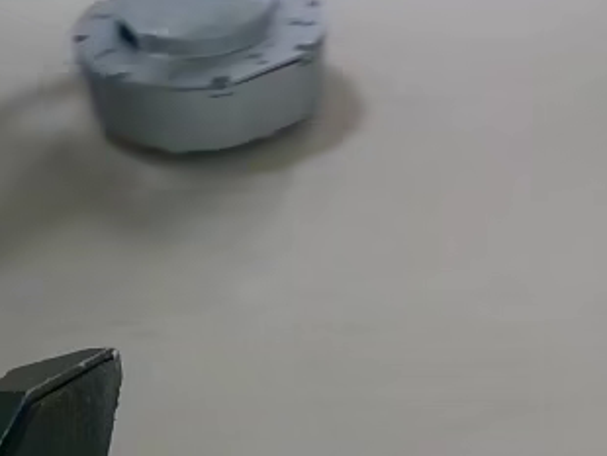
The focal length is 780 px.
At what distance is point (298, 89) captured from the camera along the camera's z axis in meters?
0.294

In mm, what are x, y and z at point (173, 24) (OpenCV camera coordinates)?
(-48, -74, 286)

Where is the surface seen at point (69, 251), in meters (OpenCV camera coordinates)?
(-0.076, 0.008, 0.250)

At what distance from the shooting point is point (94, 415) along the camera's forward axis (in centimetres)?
9.1

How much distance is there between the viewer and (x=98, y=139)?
307mm

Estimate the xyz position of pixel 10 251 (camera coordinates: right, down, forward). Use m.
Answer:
(-0.096, 0.008, 0.251)

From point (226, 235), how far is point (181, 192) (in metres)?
0.032

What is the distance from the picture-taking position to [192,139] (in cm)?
28.5

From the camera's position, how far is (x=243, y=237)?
0.254 m

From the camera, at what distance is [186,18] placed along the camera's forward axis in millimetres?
290

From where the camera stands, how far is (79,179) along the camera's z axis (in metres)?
0.285

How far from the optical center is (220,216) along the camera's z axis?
0.866 ft

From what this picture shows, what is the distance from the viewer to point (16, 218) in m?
0.266
